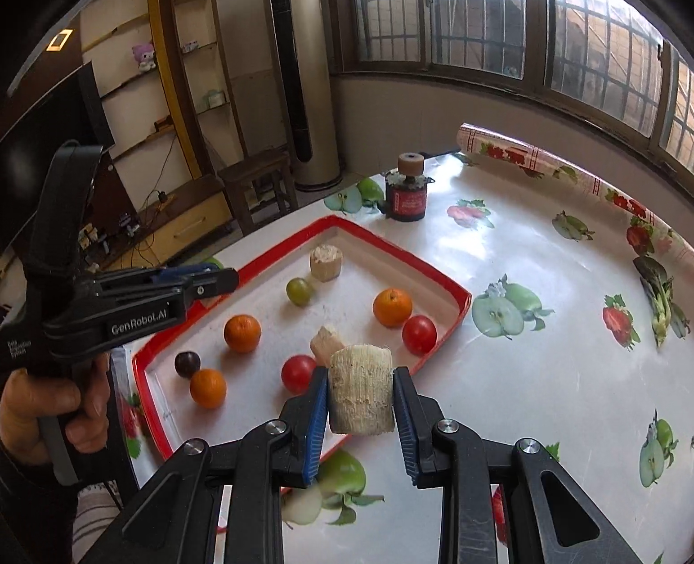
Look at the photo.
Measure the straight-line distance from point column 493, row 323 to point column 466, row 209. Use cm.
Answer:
~20.7 cm
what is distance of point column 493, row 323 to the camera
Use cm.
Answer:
~24.4 cm
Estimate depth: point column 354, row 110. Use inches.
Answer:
~66.6 in
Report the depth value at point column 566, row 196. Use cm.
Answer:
~38.1 cm
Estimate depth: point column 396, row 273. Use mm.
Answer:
~296 mm
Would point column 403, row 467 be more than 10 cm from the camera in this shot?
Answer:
Yes
